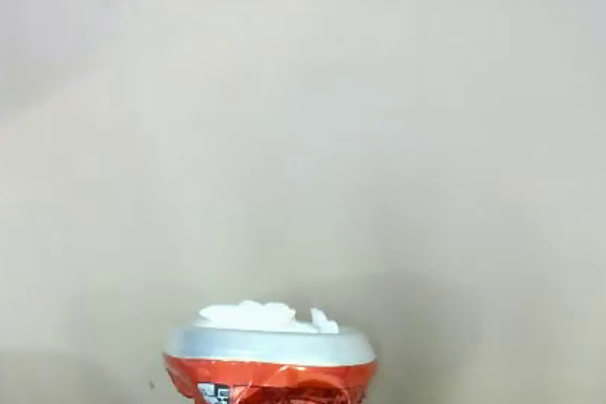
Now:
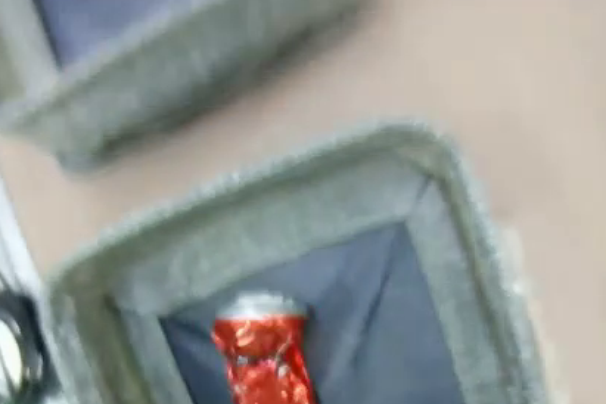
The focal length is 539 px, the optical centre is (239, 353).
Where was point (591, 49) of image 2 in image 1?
[305, 260]
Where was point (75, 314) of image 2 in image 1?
out of view
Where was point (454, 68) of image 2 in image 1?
[13, 258]
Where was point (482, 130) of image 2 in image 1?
[34, 377]
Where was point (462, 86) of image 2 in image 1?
[17, 293]
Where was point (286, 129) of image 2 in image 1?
out of view
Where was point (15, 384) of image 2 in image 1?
out of view
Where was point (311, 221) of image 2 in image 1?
out of view
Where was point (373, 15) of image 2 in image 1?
out of view
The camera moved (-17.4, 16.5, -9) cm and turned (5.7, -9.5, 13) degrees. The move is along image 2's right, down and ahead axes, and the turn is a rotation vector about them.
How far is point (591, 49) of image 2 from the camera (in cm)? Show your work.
Match in image 1: (305, 260)
Lens distortion: too large to triangulate
Depth ≈ 23.8 cm
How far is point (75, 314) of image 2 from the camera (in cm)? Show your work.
Match in image 1: out of view, so can't triangulate
Depth ≈ 28.4 cm
